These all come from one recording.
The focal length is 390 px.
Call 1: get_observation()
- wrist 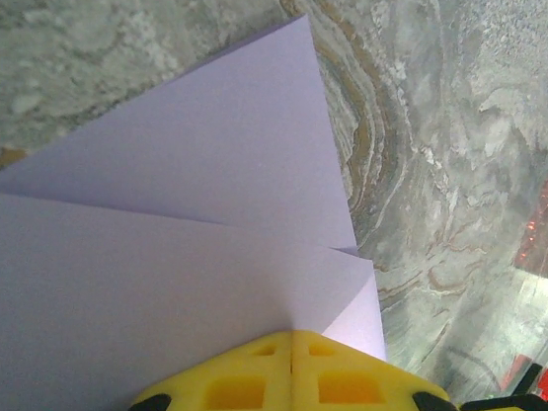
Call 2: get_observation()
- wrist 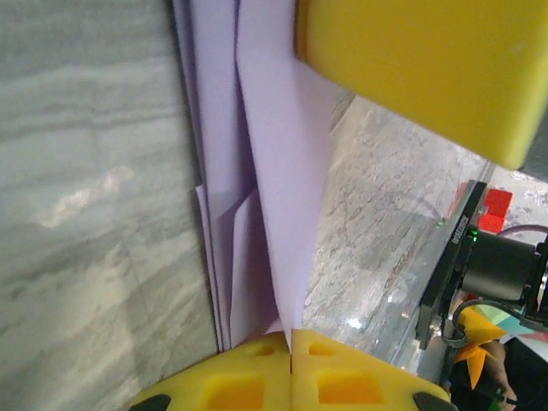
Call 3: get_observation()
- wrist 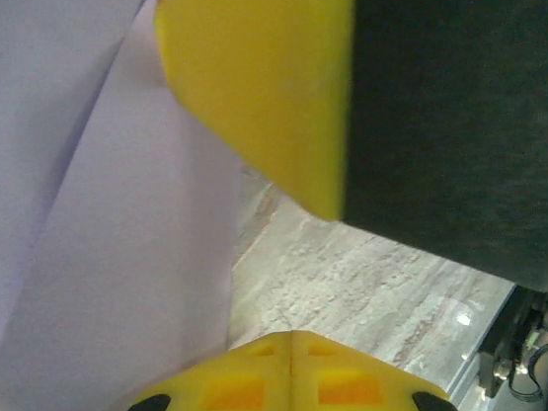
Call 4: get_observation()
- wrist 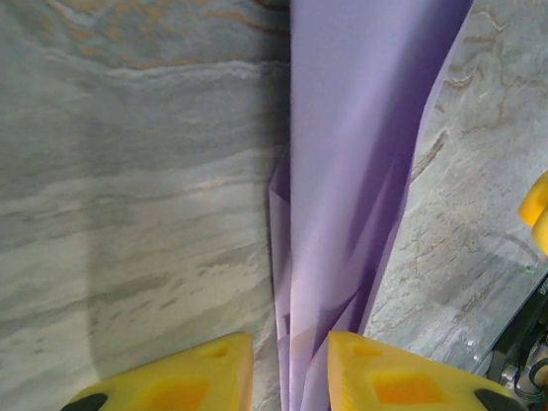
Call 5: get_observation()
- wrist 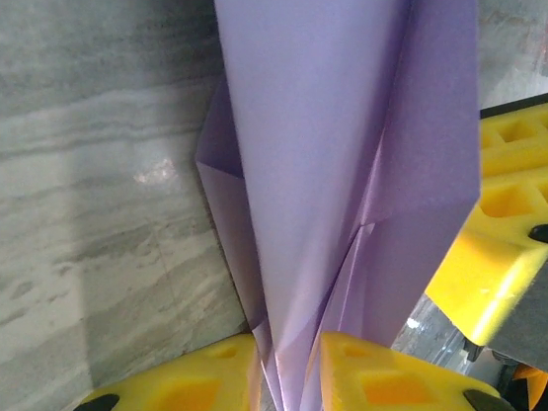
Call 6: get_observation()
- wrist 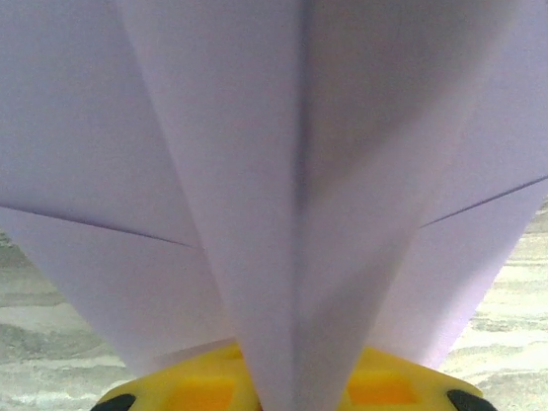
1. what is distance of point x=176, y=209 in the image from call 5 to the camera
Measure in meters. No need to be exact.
The distance from the camera to point x=176, y=209 in the image from call 5 is 0.06 meters.
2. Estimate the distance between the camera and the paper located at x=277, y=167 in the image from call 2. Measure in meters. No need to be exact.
From the lens, the paper located at x=277, y=167 in the image from call 2 is about 0.08 meters away.
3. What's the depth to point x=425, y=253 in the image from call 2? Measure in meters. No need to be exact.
Looking through the camera, point x=425, y=253 in the image from call 2 is about 0.26 meters away.
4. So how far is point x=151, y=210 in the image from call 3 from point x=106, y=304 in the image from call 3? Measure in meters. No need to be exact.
A straight line from point x=151, y=210 in the image from call 3 to point x=106, y=304 in the image from call 3 would be 0.02 meters long.
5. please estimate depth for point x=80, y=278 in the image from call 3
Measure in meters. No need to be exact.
Point x=80, y=278 in the image from call 3 has a depth from the camera of 0.07 meters.
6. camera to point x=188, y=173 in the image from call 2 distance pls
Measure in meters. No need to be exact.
The distance from the camera to point x=188, y=173 in the image from call 2 is 0.06 meters.
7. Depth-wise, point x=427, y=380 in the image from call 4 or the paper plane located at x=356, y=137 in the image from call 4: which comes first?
From the camera's viewpoint, the closer of point x=427, y=380 in the image from call 4 and the paper plane located at x=356, y=137 in the image from call 4 is point x=427, y=380 in the image from call 4.
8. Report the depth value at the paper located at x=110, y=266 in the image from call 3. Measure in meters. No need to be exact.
From the lens, the paper located at x=110, y=266 in the image from call 3 is about 0.07 meters away.
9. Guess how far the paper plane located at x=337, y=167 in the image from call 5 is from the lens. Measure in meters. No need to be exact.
The paper plane located at x=337, y=167 in the image from call 5 lies at roughly 0.08 meters from the camera.
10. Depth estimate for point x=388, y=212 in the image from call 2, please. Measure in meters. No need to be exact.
Point x=388, y=212 in the image from call 2 has a depth from the camera of 0.16 meters.
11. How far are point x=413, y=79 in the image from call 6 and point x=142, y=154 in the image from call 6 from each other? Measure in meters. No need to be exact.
The segment joining point x=413, y=79 in the image from call 6 and point x=142, y=154 in the image from call 6 has a length of 0.05 meters.
